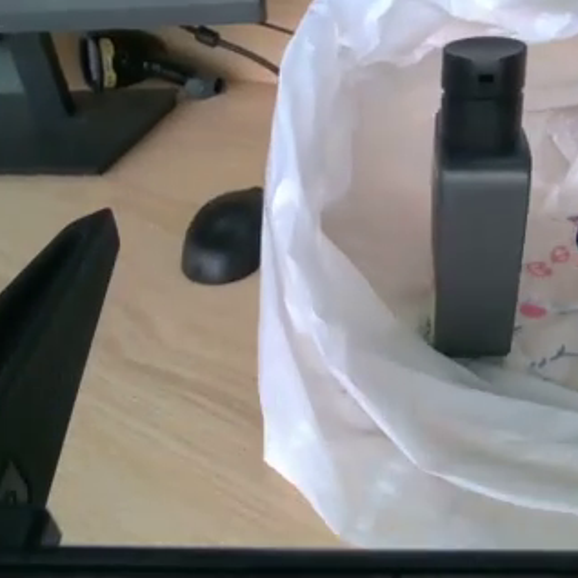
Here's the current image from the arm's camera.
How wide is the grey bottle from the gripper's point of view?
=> Roughly 1.5 inches.
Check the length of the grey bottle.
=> Roughly 5.6 inches.
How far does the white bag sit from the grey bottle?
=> Roughly 2.5 inches.
